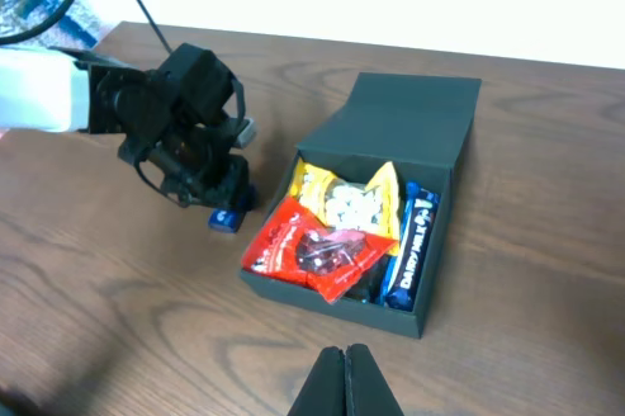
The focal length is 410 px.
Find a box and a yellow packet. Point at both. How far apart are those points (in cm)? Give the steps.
Box: pixel (402, 121), depth ≈ 59.3 cm
Yellow packet: pixel (351, 207), depth ≈ 49.0 cm
Difference in the image plane ≈ 15.0 cm
Depth difference = 59.3 - 49.0 = 10.3 cm
Distance = √(difference in the image plane² + depth difference²) = √(15.0² + 10.3²) = 18.2 cm
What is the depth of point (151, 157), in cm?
40.9
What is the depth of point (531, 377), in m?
0.408
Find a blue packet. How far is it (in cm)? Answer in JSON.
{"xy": [399, 284], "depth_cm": 44.1}
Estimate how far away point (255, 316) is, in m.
0.507
